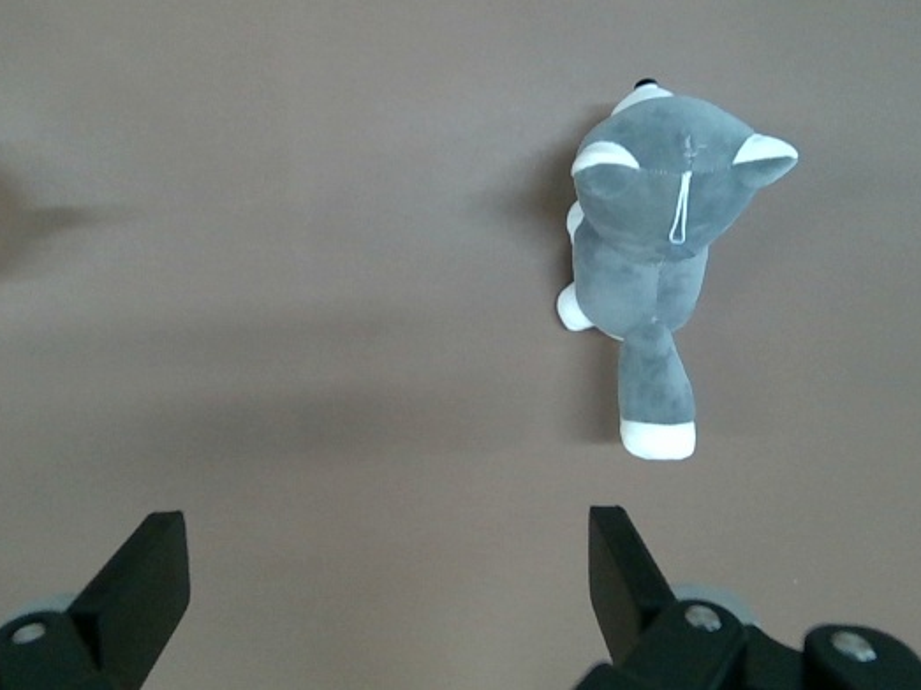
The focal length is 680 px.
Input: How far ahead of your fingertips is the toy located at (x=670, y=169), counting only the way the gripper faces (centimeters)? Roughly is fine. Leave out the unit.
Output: 27
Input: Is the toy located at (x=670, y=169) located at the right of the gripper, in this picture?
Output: yes
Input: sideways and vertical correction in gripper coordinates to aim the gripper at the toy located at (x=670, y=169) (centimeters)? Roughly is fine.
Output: 16 to the right / 9 up
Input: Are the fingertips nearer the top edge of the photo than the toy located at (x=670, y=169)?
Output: no
